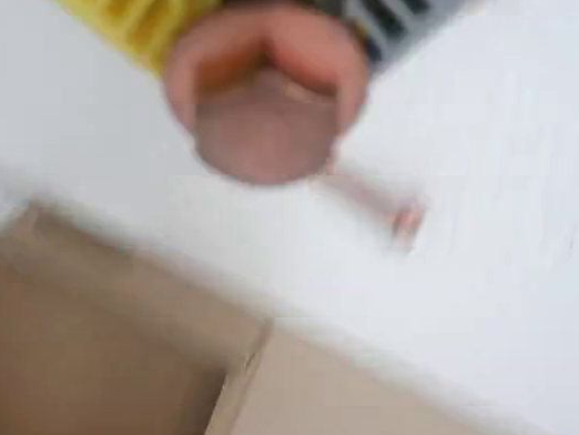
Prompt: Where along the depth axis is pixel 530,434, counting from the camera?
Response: Estimated at 350 mm.

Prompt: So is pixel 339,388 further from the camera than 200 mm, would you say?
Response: Yes

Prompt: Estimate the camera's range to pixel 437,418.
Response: Pixel 437,418 sits about 354 mm away.

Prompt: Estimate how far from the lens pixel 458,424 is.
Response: I'd estimate 352 mm.

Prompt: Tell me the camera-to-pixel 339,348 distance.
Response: It's roughly 380 mm from the lens.

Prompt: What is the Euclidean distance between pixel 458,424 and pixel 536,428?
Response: Best guess: 55 mm.

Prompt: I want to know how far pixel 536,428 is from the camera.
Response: The depth is 353 mm.

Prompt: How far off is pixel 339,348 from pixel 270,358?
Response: My estimate is 53 mm.

